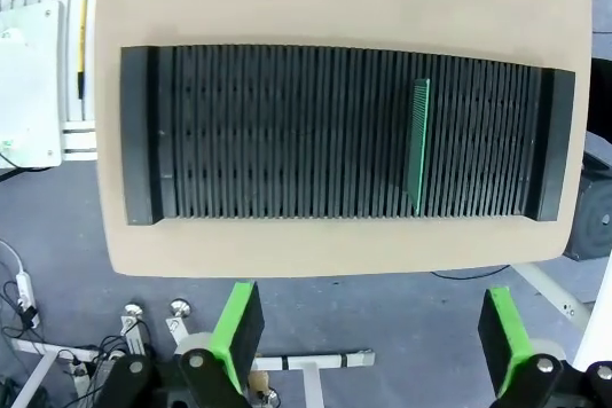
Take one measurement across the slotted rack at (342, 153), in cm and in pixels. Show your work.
Real size ≈ 17.7 cm
Edge pixels: (346, 48), (348, 217)
Size in pixels = sqrt((348 - 346)^2 + (217 - 48)^2) = 169 px
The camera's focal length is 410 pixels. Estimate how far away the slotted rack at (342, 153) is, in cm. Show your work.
Distance = focal length * real size / size in pixels = 410 * 17.7 / 169 = 42.9 cm
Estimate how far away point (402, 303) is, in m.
1.537
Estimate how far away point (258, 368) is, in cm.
147.3
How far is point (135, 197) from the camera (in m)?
0.365
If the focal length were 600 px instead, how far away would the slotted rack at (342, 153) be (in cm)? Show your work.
Distance = focal length * real size / size in pixels = 600 * 17.7 / 169 = 62.8 cm
